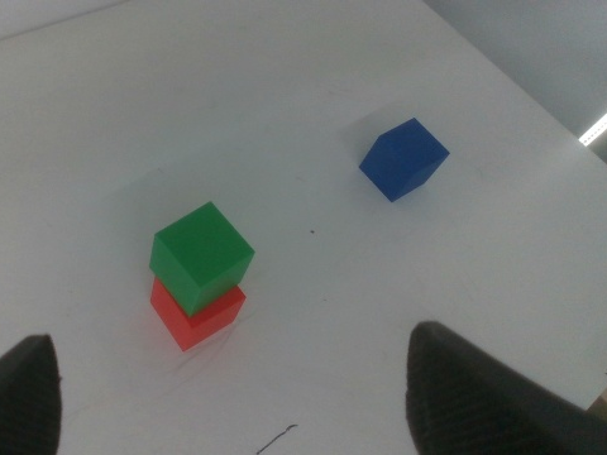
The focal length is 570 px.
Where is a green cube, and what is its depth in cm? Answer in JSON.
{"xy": [202, 253], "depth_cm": 38.0}
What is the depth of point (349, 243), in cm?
53.9
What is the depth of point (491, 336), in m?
0.506
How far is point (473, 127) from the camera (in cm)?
64.7
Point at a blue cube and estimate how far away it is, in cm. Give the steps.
Position in the image: (409, 153)
Edges: (376, 184), (428, 133)
Apparent size = sqrt((428 - 376)^2 + (184 - 133)^2) = 73 px
True size: about 6.9 cm
Depth = focal length * true size / apparent size = 570 * 6.9 / 73 = 53.9 cm
